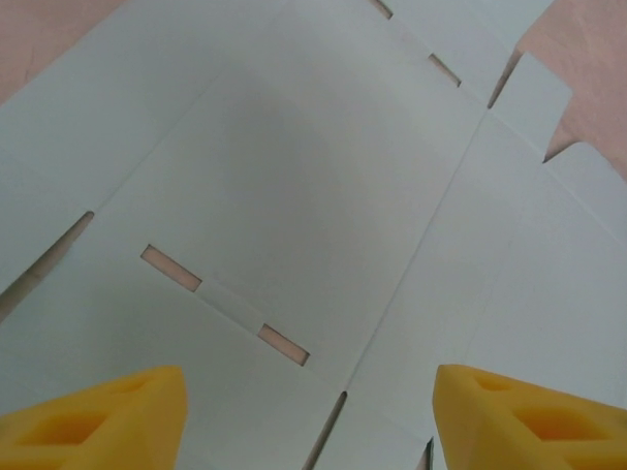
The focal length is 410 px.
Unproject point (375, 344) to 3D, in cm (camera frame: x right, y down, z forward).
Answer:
(2.3, 4.1, 15.1)

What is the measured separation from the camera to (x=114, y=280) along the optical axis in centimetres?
11.9

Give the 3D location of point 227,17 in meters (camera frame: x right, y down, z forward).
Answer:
(-0.032, -0.081, 0.149)

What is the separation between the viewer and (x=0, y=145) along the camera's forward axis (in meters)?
0.11

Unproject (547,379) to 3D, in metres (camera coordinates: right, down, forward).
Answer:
(0.107, 0.066, 0.185)

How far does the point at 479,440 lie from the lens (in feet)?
0.23

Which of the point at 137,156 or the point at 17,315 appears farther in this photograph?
the point at 137,156

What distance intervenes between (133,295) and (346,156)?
0.09m

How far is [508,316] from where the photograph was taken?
7.15 inches

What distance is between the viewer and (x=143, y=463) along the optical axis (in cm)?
7.1

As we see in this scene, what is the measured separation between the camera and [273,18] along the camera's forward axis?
6.18 inches

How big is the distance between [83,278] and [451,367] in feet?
0.33

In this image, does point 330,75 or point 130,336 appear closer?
point 130,336

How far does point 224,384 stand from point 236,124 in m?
0.09

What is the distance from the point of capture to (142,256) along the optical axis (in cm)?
12.3

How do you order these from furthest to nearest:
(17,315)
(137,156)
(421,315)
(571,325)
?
(571,325)
(421,315)
(137,156)
(17,315)

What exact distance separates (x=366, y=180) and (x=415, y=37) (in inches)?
3.06

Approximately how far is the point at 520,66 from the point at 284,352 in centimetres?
19.2

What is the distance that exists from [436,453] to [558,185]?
147 mm

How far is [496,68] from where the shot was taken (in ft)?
0.68

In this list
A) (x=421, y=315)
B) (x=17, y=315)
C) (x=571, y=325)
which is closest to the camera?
(x=17, y=315)

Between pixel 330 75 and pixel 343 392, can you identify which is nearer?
pixel 343 392

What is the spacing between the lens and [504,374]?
175 mm
